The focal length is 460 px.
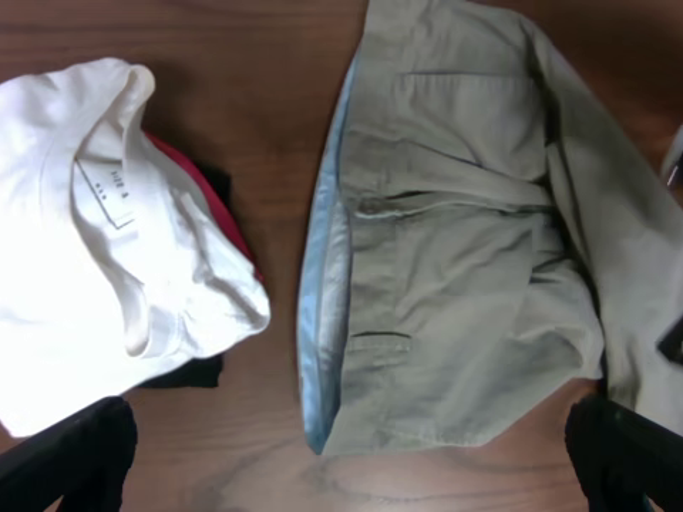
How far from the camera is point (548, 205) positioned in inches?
17.12

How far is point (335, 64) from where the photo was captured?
45.0cm

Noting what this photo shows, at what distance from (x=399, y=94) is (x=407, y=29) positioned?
2.86 inches

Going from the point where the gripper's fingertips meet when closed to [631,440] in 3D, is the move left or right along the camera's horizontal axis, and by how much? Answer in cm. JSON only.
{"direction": "right", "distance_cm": 4.6}

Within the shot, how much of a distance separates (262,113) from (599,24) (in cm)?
36.2

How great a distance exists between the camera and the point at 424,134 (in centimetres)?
44.1

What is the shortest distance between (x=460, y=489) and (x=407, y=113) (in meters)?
0.344

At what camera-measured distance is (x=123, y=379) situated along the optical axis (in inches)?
11.92

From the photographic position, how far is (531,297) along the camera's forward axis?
0.419 meters

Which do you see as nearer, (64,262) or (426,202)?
(64,262)

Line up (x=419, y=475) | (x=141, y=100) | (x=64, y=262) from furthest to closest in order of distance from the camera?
(x=419, y=475)
(x=141, y=100)
(x=64, y=262)

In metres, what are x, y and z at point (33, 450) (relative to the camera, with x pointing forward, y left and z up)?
(0.070, 0.046, -0.029)

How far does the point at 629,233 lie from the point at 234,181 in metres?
0.354

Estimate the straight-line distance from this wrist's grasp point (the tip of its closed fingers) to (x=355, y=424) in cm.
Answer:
31.9

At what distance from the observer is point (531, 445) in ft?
1.305

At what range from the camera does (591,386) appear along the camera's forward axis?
1.344ft

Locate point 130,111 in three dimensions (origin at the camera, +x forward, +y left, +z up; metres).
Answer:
(0.302, 0.137, 0.094)

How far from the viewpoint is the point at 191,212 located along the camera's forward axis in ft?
1.012

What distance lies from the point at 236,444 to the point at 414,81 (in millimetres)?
370

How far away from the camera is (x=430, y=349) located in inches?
16.04

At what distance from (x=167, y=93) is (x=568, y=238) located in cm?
40.3

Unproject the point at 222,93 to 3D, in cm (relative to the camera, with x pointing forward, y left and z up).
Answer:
(43.9, 11.2, 15.4)

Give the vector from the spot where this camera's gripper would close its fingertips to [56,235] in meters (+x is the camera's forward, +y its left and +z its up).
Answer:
(0.161, 0.158, 0.045)

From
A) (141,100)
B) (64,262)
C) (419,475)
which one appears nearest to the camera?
(64,262)

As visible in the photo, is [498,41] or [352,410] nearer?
[352,410]

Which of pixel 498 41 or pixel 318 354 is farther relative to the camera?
pixel 498 41

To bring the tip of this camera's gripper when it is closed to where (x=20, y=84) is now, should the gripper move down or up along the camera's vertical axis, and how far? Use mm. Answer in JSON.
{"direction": "up", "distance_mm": 139}
